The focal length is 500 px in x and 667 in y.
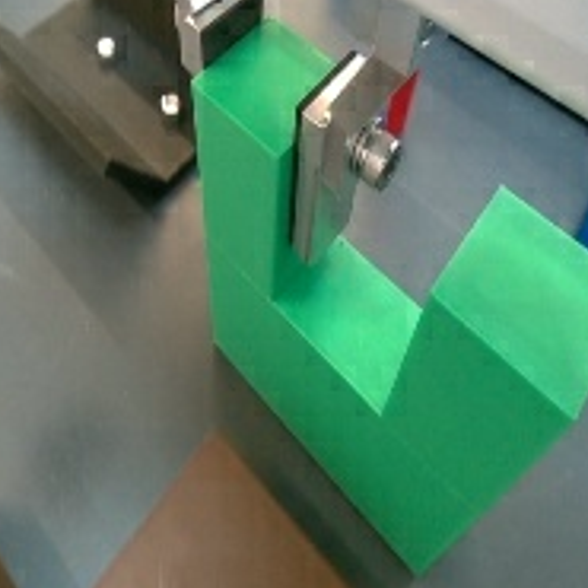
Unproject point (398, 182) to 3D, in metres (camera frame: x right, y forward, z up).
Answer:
(0.051, 0.250, 0.041)

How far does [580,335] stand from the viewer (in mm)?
102

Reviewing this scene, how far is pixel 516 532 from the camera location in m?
0.19

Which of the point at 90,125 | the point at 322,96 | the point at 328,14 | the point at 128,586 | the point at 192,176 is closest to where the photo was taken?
the point at 322,96

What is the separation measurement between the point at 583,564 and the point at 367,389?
0.10m

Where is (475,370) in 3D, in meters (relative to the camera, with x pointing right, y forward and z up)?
(0.037, 0.106, -0.012)

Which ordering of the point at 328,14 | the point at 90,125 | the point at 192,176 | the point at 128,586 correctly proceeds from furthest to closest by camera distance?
the point at 328,14
the point at 192,176
the point at 90,125
the point at 128,586

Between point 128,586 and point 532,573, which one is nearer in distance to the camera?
point 128,586

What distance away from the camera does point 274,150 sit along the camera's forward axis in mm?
117

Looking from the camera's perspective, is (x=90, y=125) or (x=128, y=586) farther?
(x=90, y=125)

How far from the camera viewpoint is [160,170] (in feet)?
0.76

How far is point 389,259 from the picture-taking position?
232mm

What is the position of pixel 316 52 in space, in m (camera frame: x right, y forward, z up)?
(0.006, 0.135, 0.049)

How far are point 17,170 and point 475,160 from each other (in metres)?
0.23

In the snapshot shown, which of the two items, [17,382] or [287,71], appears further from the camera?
[17,382]

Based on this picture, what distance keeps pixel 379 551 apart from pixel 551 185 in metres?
0.17

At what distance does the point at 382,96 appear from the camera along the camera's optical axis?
116 millimetres

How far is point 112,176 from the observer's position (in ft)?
0.65

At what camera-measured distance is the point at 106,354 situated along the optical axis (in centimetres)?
19.7

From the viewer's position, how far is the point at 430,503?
0.480 feet

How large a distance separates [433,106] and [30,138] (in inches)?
8.40

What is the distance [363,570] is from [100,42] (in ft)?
0.75

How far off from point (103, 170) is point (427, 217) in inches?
5.84
